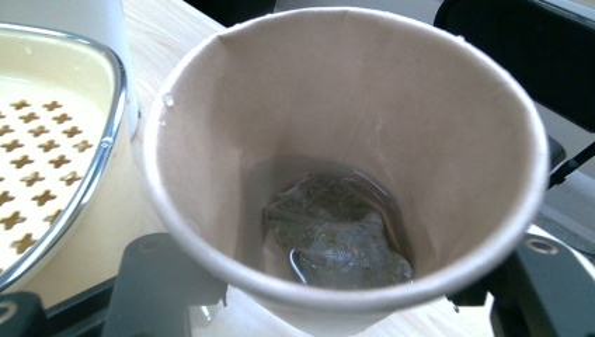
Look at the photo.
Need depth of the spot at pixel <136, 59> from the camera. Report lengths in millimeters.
378 millimeters.
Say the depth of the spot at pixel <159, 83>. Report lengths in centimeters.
Depth: 35.2 centimeters.
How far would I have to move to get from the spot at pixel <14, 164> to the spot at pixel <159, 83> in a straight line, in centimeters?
Best guess: 25.7 centimeters.
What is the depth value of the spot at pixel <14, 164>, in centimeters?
Looks like 11.9 centimeters.
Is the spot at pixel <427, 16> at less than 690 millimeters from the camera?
no
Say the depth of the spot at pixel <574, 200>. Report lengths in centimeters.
130.3 centimeters.
